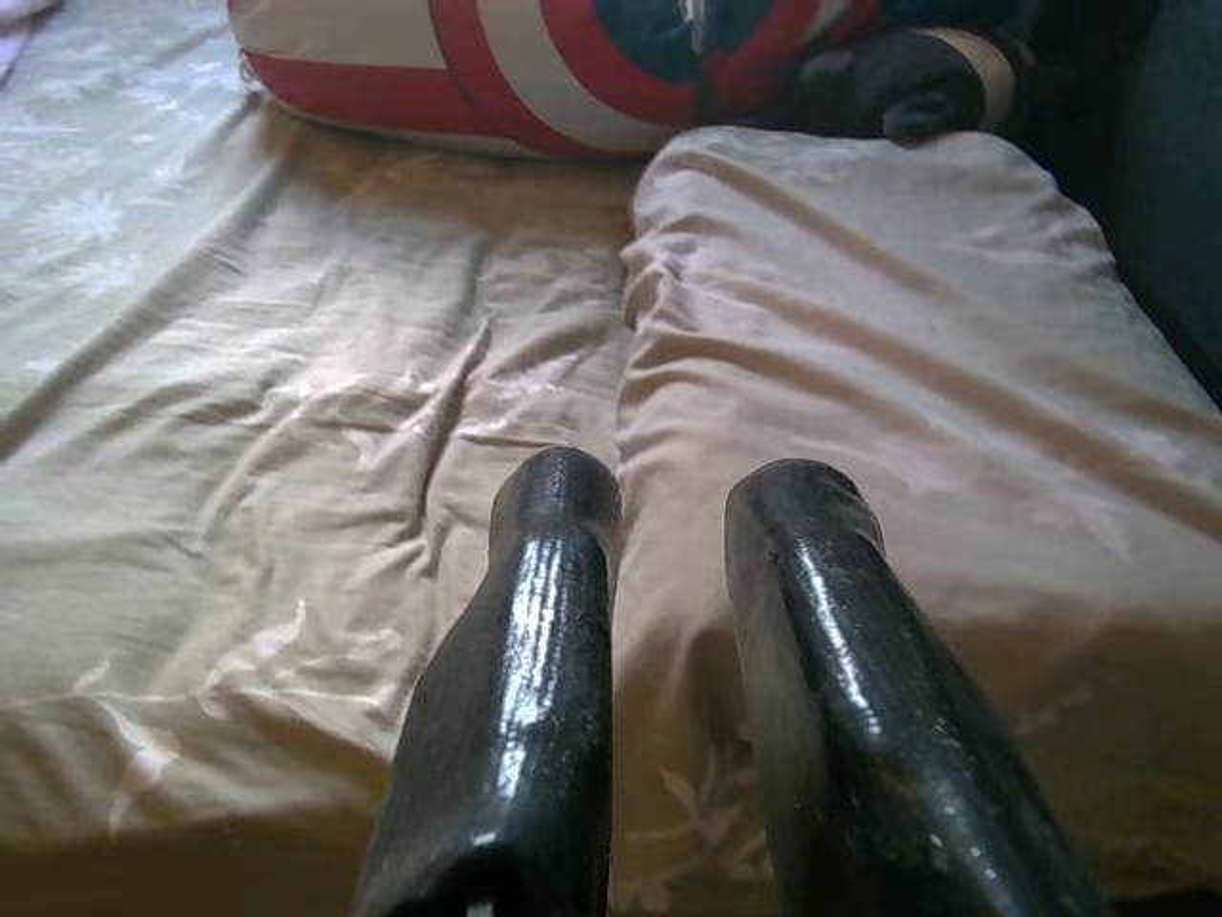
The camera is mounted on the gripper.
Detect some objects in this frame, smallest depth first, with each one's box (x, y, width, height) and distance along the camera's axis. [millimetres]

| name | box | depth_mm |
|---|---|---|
| beige pillow | [615, 130, 607, 785] | 509 |
| black plush toy | [777, 29, 285, 112] | 719 |

